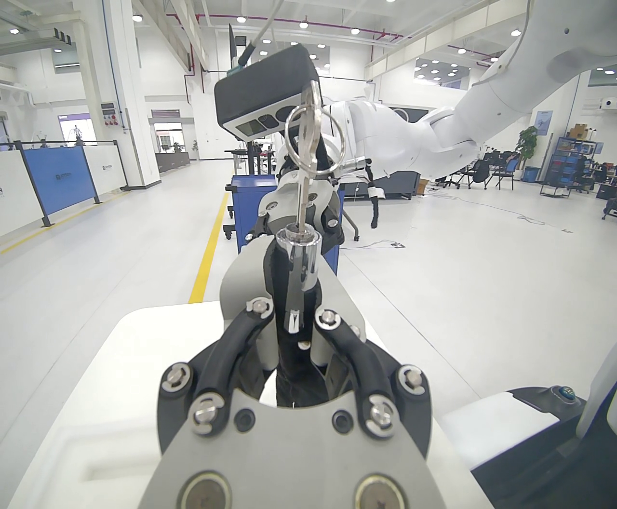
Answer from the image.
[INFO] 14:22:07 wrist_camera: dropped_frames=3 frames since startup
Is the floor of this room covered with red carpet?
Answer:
No, the floor is a smooth, pale surface.
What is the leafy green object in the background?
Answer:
A plant
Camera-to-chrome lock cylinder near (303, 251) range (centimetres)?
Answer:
Roughly 10.3 cm.
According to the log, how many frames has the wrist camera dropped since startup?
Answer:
The wrist camera has dropped 3 frames since startup.
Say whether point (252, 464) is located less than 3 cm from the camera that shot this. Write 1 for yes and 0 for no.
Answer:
0
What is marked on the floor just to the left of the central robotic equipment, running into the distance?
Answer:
A yellow line
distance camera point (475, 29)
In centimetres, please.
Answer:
Roughly 404.9 cm.
